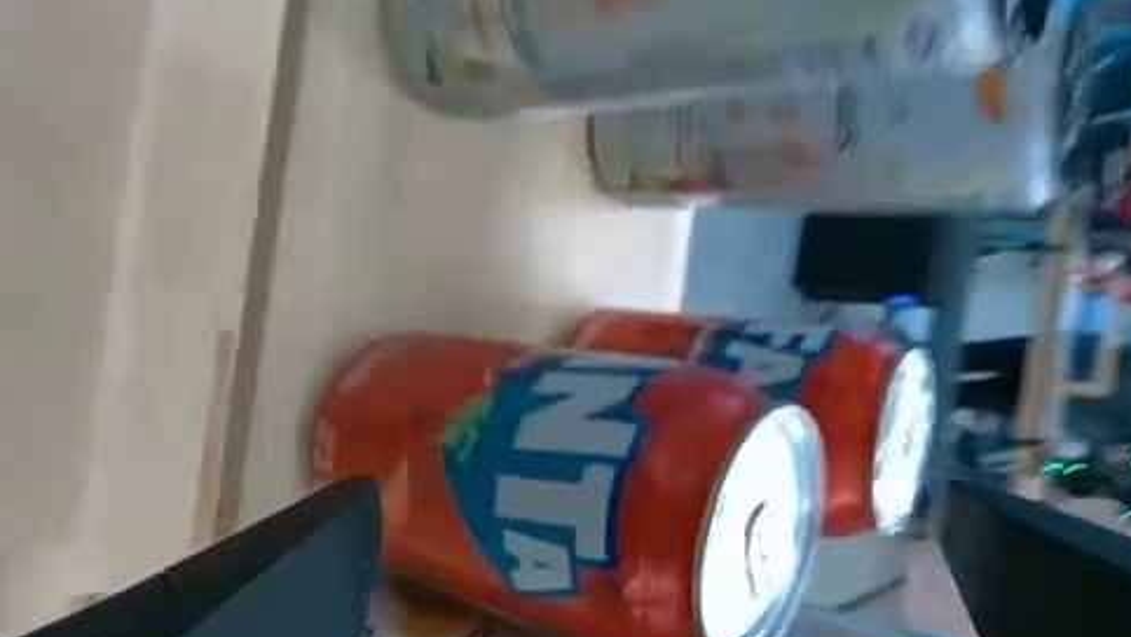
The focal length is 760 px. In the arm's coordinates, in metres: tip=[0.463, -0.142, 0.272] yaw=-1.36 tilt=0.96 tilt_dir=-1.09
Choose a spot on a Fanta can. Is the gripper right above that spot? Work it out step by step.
Fanta can: at (595, 507)
Spot straight below the gripper: (21, 364)
Offset right in the picture ≈ 0.018 m
Offset up in the picture ≈ -0.011 m
Picture right, in the arm's axes = (cos(yaw), sin(yaw)) = (cos(-1.36), sin(-1.36)) = (0.209, -0.978)
Picture up, in the arm's axes = (-sin(yaw), cos(yaw)) = (0.978, 0.209)
Move = offset right * picture right + offset up * picture up = 0.018 * (0.209, -0.978) + (-0.011) * (0.978, 0.209) = (-0.007, -0.020) m
Target = tip + move = (0.463, -0.142) + (-0.007, -0.020) = (0.456, -0.162) m
Distance to move = sqrt((-0.007)^2 + (-0.020)^2) = 0.021 m
Lined up (within 0.02 m)? 0.021 >= 0.02, so no
